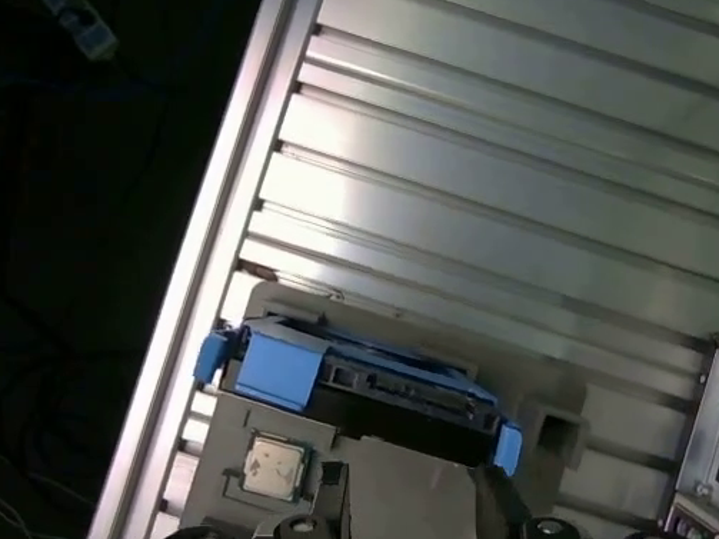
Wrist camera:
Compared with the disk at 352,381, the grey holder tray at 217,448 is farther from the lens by 142 mm.
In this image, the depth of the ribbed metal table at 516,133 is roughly 360 mm.
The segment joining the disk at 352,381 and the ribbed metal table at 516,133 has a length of 226 mm.
